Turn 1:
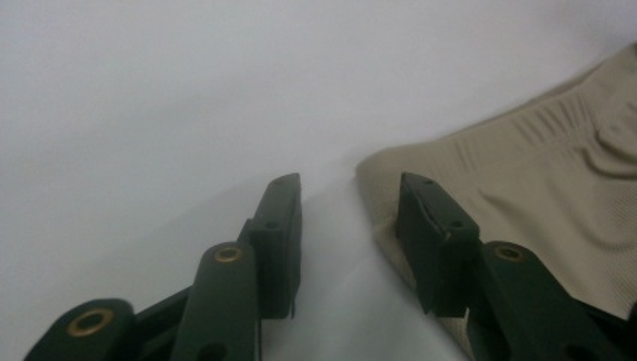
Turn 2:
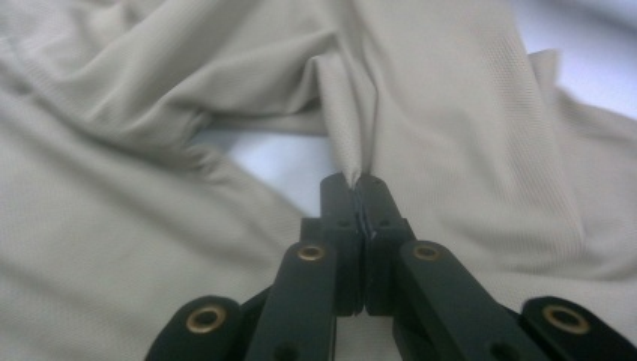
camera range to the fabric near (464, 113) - 136mm.
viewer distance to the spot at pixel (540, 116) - 131mm.
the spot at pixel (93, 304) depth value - 82mm.
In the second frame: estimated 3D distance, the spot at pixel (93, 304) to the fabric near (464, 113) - 143mm.
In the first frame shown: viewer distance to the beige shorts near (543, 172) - 154mm.
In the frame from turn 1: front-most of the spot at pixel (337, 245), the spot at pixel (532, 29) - The spot at pixel (337, 245).
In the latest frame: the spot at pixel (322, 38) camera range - 141mm.
